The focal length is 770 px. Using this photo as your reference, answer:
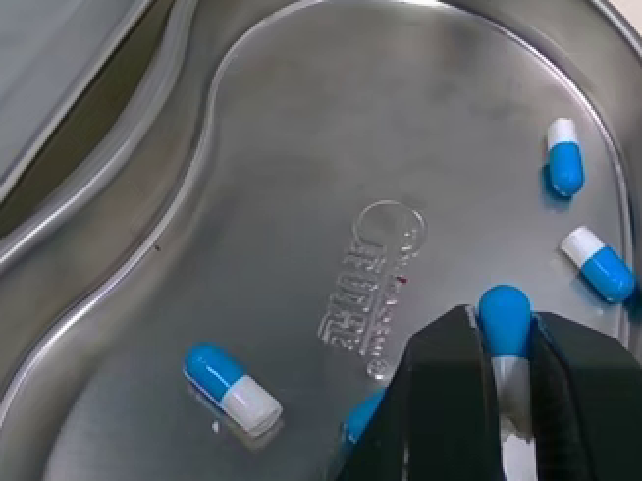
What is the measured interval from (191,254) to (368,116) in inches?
2.22

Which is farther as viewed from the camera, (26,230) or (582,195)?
(582,195)

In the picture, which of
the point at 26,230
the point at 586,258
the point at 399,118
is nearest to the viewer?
the point at 26,230

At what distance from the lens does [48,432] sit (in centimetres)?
13.7

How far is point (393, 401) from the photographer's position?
2.95 inches

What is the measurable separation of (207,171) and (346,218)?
0.031m

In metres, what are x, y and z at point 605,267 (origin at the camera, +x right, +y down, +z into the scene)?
(0.060, 0.006, 0.156)

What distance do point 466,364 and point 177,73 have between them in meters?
0.104

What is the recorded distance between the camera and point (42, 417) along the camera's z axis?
137mm

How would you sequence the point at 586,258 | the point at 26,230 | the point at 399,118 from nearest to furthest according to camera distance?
the point at 26,230, the point at 586,258, the point at 399,118

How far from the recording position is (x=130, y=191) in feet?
0.501

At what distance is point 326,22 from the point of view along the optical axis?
0.194m

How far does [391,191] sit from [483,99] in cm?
3.7

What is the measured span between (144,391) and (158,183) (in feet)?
0.135

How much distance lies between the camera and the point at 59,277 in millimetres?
143

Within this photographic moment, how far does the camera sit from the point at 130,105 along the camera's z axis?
15.6cm

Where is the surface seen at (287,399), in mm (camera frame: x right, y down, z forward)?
(-6, 31, 148)

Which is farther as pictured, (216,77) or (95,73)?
(216,77)

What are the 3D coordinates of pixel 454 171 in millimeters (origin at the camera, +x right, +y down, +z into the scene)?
(32, -16, 181)

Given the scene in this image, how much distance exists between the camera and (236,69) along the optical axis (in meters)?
0.177

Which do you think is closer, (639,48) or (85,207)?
(85,207)

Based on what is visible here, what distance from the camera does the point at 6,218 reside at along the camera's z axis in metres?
0.143

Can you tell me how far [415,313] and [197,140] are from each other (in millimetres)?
58
